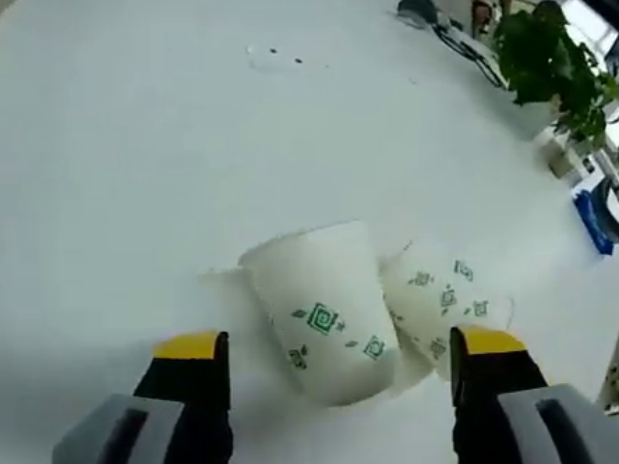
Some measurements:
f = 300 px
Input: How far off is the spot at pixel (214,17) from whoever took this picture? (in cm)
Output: 30.2 cm or so.
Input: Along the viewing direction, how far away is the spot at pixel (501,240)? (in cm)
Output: It's roughly 29.0 cm from the lens.
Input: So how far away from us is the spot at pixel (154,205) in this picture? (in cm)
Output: 17.6 cm or so.
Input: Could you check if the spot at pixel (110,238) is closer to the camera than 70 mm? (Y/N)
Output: N
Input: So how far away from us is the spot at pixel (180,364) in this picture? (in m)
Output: The spot at pixel (180,364) sits about 0.088 m away.
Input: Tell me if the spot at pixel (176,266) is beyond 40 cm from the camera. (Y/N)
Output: N
